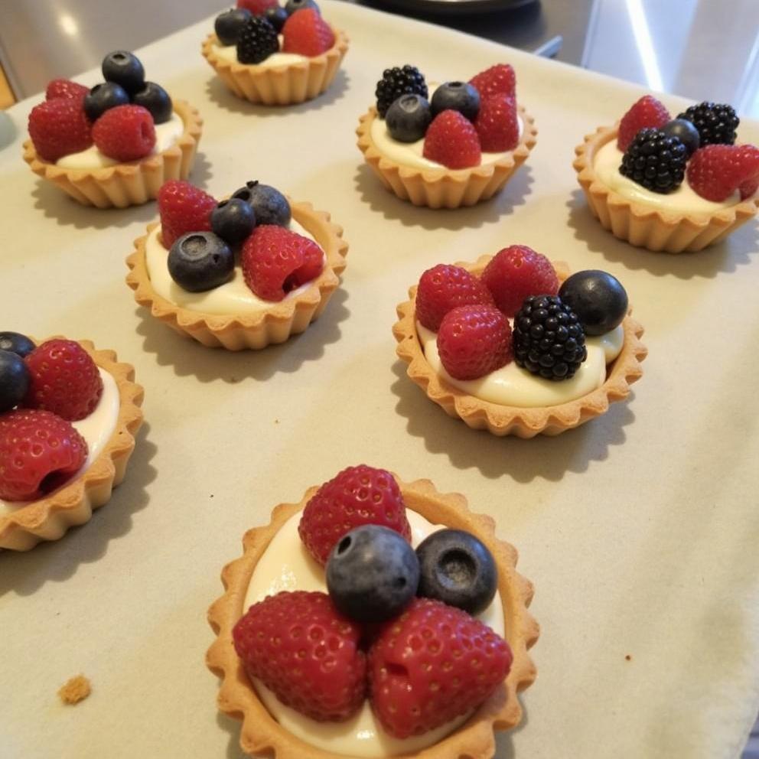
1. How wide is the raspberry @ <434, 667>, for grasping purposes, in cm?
About 2.1 cm.
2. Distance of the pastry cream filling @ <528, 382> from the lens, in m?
About 0.262 m.
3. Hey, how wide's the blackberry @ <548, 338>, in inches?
Somewhere near 0.7 in.
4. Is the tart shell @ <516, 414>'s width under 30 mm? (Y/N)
N.
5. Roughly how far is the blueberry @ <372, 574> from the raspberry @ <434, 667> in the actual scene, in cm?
About 2.0 cm.
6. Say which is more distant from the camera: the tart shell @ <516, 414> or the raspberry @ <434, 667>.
Probably the tart shell.
